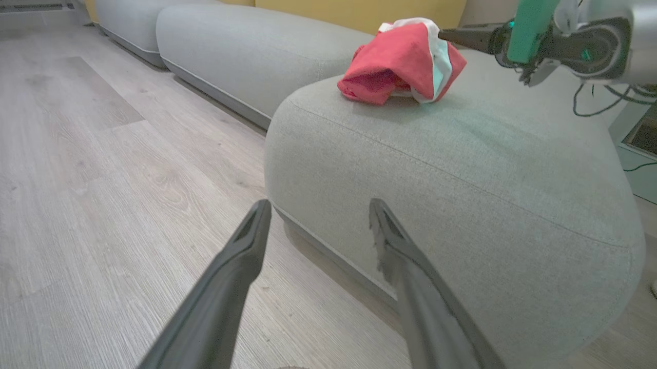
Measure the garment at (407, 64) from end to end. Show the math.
Actual span ≈ 13.7 cm
Opposite edges: (370, 103), (438, 34)
Span in the image = √((438 - 370)² + (103 - 34)²) = 97 px
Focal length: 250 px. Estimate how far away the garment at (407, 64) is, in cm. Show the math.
Distance = focal length · actual span / span in the image = 250 · 13.7 / 97 = 35.3 cm
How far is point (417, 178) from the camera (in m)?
0.32
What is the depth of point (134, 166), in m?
0.76
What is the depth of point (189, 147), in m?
0.87
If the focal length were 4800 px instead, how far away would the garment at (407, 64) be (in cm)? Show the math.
Distance = focal length · actual span / span in the image = 4800 · 13.7 / 97 = 677.9 cm
